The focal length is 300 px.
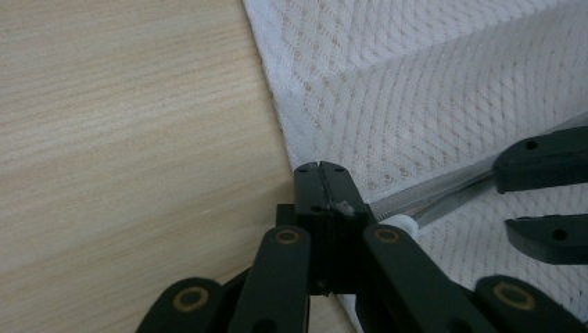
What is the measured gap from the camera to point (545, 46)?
15.0cm

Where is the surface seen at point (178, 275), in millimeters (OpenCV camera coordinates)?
(-39, 36, 100)

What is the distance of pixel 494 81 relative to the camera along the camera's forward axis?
14.1 centimetres

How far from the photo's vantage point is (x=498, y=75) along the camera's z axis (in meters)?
0.141

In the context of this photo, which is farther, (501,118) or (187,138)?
(501,118)

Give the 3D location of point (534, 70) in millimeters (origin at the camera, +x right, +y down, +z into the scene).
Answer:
(119, -48, 148)

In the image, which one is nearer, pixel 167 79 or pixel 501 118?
pixel 167 79

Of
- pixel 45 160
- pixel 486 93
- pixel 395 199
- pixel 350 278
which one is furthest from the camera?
pixel 486 93

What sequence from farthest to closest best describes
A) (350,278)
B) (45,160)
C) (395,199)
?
1. (395,199)
2. (45,160)
3. (350,278)

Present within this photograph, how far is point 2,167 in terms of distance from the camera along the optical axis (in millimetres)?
89

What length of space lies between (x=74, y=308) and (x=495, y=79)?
190 mm

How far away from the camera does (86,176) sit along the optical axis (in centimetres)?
9.4

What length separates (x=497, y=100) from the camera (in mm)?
140

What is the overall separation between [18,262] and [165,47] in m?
0.080

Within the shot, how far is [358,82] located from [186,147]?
0.230 feet

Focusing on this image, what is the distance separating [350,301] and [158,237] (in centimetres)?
7.3

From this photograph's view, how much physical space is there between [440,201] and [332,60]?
75 mm

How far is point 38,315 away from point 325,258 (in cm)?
9.0

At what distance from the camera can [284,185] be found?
0.368ft

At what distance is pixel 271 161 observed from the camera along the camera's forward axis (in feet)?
0.363

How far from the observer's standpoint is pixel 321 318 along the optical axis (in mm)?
112

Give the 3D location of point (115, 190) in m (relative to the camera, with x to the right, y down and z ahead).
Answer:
(-0.057, 0.008, 0.096)
